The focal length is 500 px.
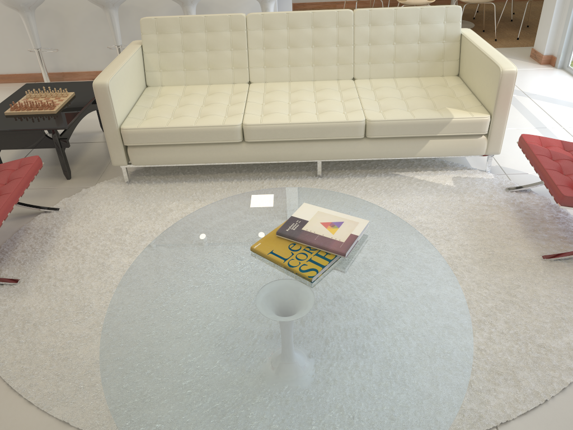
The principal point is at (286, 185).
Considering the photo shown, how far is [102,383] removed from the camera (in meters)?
1.56

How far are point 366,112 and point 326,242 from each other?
142cm

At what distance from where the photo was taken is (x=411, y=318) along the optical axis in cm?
174

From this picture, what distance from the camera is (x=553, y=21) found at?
4.98 m

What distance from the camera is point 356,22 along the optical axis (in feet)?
11.8

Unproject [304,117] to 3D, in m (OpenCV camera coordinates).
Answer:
(0.12, -0.43, 3.17)

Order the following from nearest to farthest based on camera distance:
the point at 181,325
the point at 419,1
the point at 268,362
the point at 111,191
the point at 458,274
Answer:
the point at 268,362
the point at 181,325
the point at 458,274
the point at 111,191
the point at 419,1

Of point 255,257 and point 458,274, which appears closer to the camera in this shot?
point 255,257

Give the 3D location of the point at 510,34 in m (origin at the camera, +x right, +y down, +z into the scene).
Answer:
(2.81, -1.89, 6.22)

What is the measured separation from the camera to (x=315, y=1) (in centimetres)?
787

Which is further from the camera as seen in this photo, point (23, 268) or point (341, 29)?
point (341, 29)

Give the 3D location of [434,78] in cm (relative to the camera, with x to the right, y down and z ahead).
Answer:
(109, -79, 366)

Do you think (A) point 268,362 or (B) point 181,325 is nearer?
(A) point 268,362

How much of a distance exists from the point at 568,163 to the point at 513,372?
1.26 metres

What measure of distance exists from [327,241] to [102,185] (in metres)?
1.99

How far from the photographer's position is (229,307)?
1.82 metres

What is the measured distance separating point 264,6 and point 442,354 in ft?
12.2

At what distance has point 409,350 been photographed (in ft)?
5.32

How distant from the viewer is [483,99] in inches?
127

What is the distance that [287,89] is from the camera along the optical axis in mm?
3626

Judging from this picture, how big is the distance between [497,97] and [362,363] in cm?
210

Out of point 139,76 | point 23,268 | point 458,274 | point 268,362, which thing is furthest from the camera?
point 139,76

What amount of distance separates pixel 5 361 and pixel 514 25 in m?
6.81
